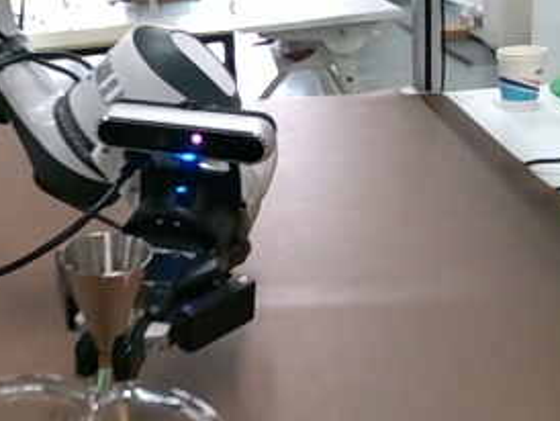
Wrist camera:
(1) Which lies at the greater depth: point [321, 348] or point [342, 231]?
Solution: Point [342, 231]
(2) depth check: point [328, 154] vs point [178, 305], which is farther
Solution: Point [328, 154]
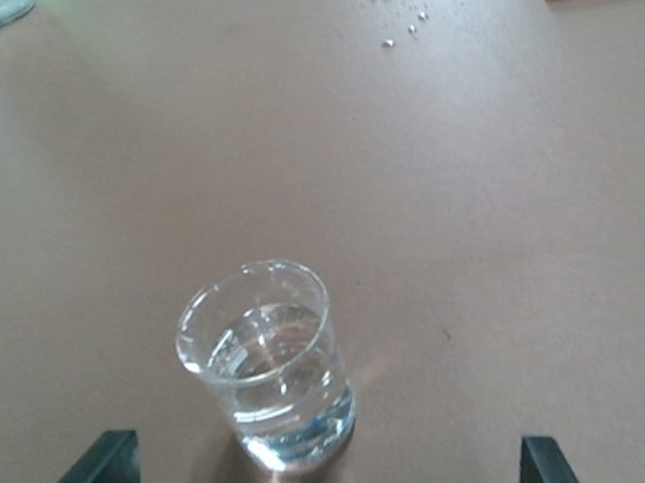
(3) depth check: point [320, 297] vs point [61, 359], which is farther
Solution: Point [61, 359]
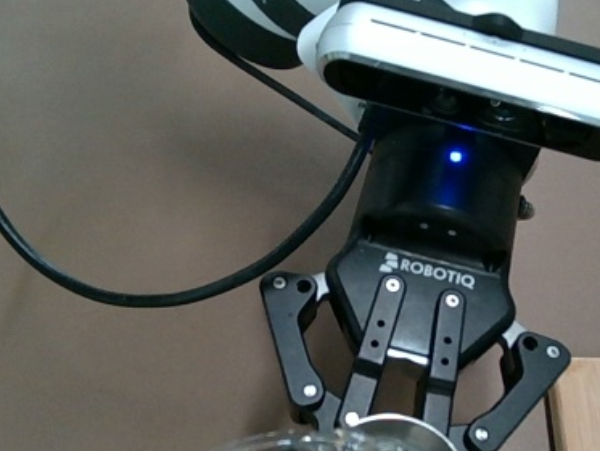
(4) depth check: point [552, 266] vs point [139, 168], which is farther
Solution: Point [139, 168]
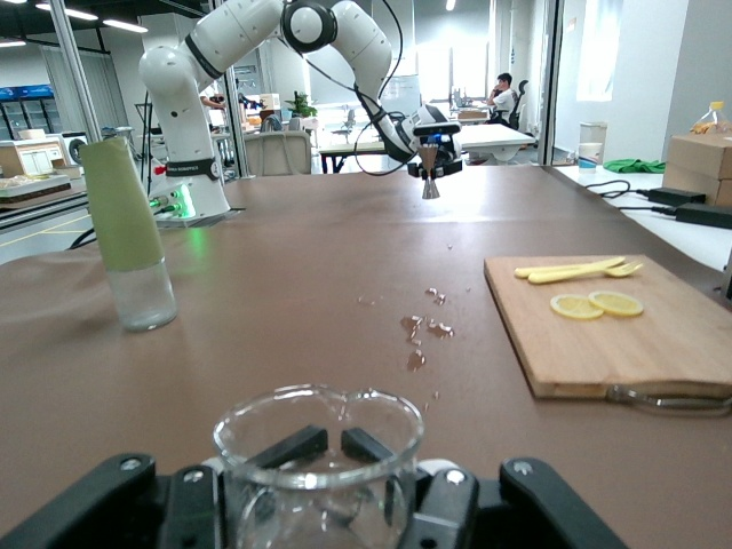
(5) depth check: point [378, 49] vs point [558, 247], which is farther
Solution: Point [378, 49]
